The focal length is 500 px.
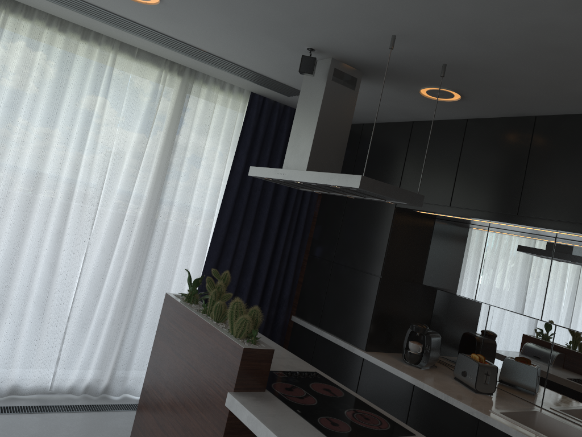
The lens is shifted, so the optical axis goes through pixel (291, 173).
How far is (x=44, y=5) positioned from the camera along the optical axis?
3166 millimetres

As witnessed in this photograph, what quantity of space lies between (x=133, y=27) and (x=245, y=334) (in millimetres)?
2005

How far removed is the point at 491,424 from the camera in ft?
9.27

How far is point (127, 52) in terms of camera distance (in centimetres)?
369

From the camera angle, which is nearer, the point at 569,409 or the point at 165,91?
the point at 569,409

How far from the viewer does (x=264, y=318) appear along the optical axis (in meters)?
4.36

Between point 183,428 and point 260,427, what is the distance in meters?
0.76

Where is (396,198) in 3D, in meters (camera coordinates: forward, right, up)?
(2.44, 0.51, -0.12)

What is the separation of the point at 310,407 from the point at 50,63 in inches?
109

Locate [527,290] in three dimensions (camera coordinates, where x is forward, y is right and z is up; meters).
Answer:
(3.36, 1.58, -0.78)

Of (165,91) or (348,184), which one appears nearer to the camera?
(348,184)

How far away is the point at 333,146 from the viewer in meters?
2.93

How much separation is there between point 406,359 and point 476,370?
0.55 metres

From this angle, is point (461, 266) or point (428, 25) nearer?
point (428, 25)

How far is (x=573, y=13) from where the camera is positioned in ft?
6.03

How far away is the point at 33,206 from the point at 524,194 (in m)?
3.16

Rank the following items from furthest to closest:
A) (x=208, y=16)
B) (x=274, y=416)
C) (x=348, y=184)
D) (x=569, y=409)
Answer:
(x=569, y=409), (x=208, y=16), (x=348, y=184), (x=274, y=416)

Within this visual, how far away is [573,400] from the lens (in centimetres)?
316

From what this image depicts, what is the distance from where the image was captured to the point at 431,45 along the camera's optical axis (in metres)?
2.41

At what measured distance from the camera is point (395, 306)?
12.8ft

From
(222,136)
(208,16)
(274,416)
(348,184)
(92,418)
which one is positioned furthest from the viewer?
(222,136)

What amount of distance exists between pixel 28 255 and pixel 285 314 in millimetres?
2170

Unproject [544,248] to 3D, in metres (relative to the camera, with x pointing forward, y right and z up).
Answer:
(3.33, 1.68, -0.50)
